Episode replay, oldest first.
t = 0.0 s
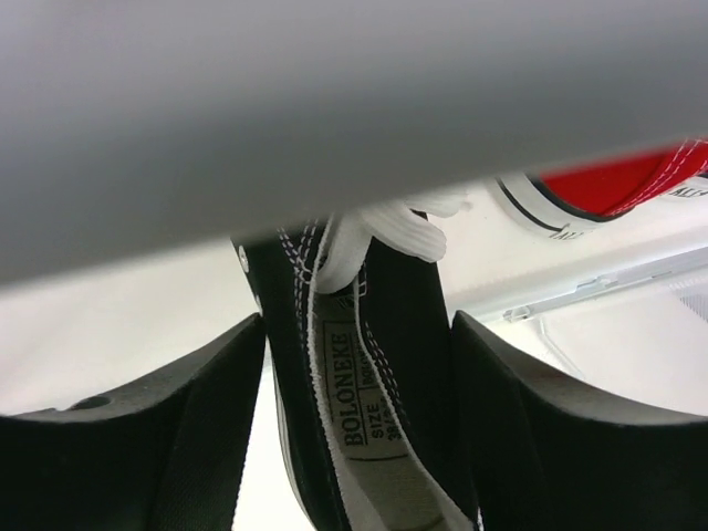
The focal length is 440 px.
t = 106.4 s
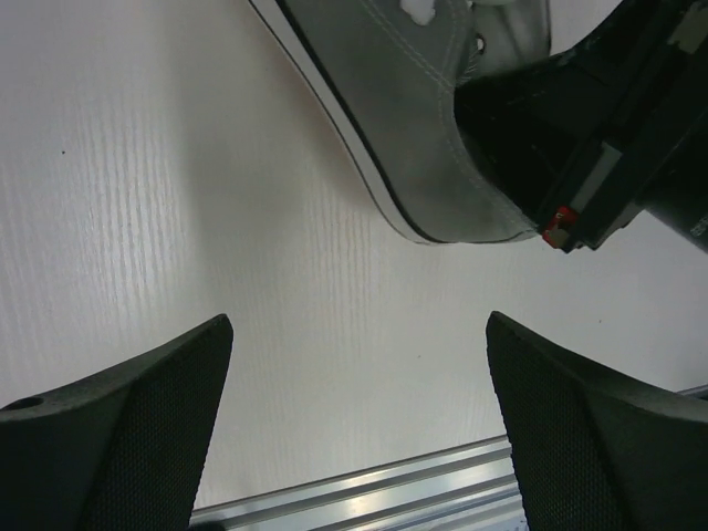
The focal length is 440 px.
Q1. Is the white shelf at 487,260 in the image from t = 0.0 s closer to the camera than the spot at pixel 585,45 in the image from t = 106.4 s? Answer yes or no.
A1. no

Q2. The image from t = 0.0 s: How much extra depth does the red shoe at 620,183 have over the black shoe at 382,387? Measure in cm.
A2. 3.1

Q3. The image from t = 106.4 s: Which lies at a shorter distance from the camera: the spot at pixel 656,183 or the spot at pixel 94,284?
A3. spot at pixel 656,183

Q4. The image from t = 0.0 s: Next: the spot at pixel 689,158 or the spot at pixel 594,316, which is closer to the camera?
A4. spot at pixel 689,158

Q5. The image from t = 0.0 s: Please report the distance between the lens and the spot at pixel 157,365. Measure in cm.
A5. 15.4

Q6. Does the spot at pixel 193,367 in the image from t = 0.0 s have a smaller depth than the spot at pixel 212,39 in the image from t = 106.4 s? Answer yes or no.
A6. yes

